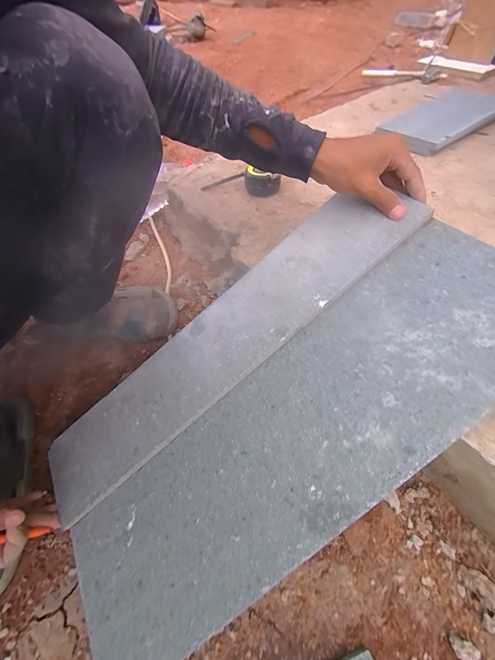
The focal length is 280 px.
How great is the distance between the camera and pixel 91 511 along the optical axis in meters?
0.357

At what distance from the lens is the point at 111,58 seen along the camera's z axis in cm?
20.2

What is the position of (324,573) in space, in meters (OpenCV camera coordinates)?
(0.088, 0.278, 0.319)

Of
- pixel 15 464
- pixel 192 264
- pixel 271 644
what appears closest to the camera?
pixel 271 644

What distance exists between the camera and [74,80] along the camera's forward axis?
0.590ft

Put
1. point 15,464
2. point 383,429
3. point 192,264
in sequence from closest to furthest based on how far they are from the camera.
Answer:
point 383,429, point 15,464, point 192,264

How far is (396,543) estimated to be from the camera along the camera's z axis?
1.090 ft

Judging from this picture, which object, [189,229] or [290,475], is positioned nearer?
[290,475]

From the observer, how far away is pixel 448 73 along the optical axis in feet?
2.872

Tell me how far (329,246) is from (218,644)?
0.468m

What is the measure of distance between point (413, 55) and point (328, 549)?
189.7 cm

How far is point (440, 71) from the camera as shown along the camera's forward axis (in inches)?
34.21

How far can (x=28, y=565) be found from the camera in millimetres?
353

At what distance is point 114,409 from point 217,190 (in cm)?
46.5

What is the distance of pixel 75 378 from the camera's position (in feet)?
1.622

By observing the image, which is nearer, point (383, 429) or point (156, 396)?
point (383, 429)

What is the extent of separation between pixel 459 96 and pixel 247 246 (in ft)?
2.539

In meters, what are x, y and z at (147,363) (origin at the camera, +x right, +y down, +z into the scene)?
(-0.143, 0.049, 0.400)

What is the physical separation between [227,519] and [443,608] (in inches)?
9.71

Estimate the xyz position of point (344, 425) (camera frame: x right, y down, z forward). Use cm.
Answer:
(9.9, 9.7, 28.5)

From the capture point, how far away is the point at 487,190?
50.8cm

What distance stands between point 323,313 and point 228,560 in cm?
28.0

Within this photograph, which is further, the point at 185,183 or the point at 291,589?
the point at 185,183
